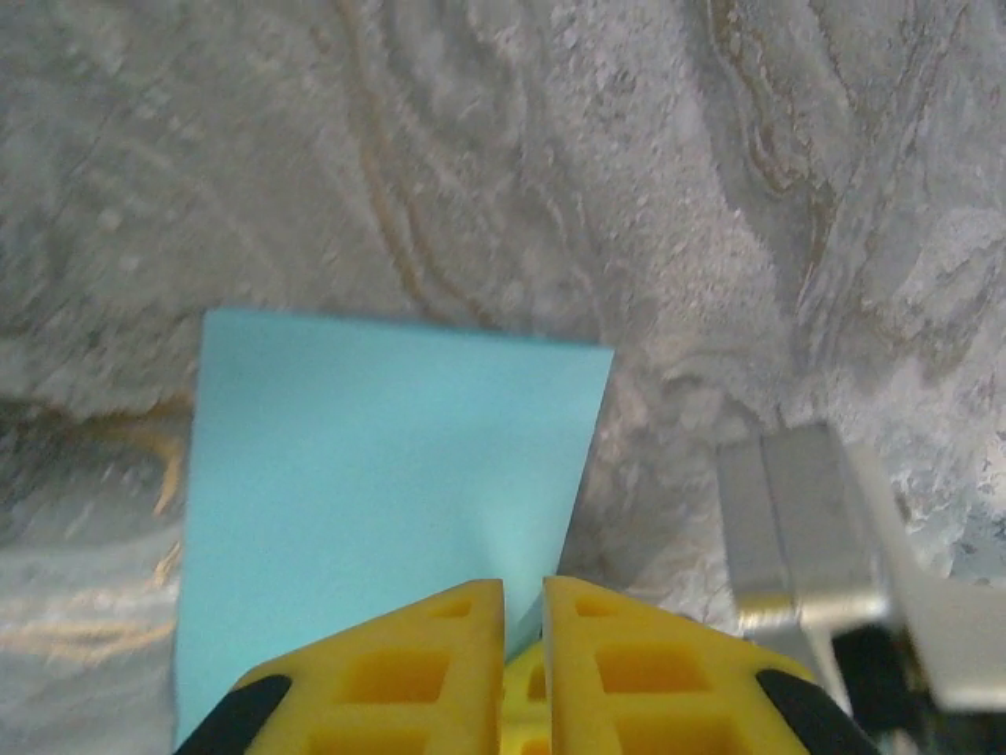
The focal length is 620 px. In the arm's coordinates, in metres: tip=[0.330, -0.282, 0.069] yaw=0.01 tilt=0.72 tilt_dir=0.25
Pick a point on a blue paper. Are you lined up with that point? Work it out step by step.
Blue paper: pixel (382, 464)
Going straight down, the gripper lands at: (357, 488)
Gap right in the image ≈ 0.006 m
Gap up in the image ≈ 0.003 m
Image right, in the arm's axes = (cos(yaw), sin(yaw)) = (cos(0.01), sin(0.01)) = (1.000, 0.010)
Image up, in the arm's axes = (-sin(yaw), cos(yaw)) = (-0.010, 1.000)
Move = gap right × image right + gap up × image up = 0.006 × (1.000, 0.010) + 0.003 × (-0.010, 1.000) = (0.006, 0.003) m
New position = tip + move = (0.330, -0.282) + (0.006, 0.003) = (0.336, -0.279) m
Distance to move = √(0.006² + 0.003²) = 0.007 m
Lined up (within 0.02 m)? 0.007 < 0.02, so yes
